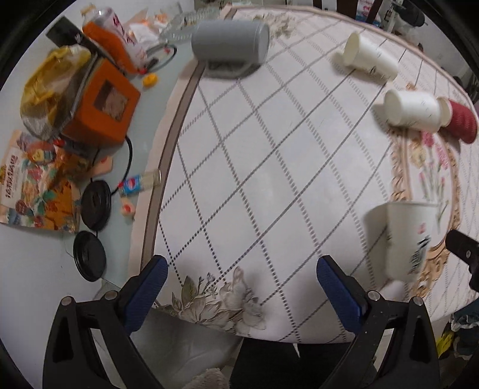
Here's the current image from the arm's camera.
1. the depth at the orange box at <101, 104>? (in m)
0.19 m
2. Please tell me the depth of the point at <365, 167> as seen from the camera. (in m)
0.19 m
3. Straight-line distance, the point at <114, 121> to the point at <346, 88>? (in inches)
15 in
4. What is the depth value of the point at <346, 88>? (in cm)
21 cm
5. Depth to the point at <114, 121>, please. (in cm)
23 cm
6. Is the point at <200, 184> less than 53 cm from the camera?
Yes
